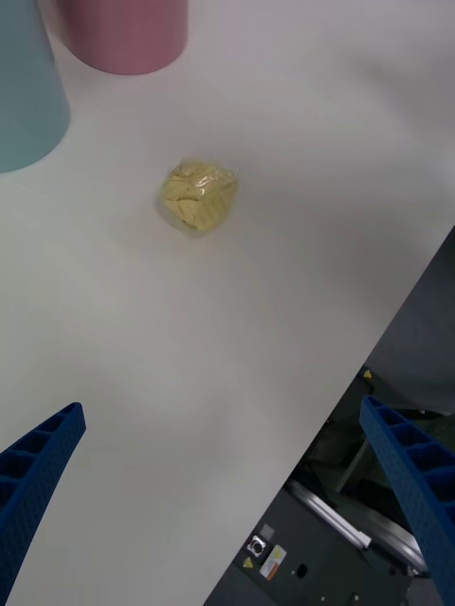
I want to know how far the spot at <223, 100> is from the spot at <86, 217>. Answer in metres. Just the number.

0.214

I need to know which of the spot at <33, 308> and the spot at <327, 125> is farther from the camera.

spot at <327, 125>

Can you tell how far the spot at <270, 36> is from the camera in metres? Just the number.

0.477

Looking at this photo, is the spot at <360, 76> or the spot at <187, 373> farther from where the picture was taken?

spot at <360, 76>

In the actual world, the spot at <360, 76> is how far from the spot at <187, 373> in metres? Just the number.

0.437

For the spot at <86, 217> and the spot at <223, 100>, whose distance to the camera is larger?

spot at <223, 100>

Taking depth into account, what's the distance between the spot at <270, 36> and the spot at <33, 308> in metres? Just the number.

0.443

